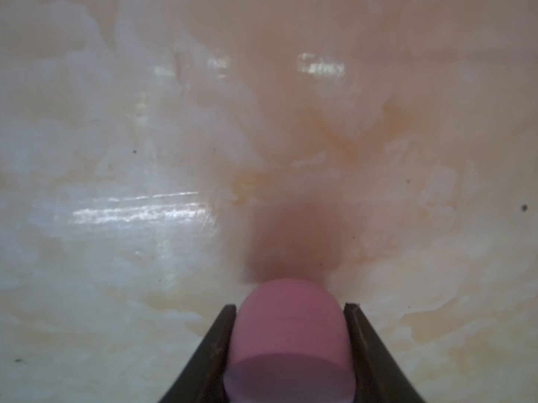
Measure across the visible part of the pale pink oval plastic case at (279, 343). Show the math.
Real span ≈ 3.5 cm
Opposite edges: (230, 343), (349, 343)
Span in the image = 349 − 230 = 119 px
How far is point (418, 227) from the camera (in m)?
0.105
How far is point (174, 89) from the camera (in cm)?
7.4
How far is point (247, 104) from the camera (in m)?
0.078
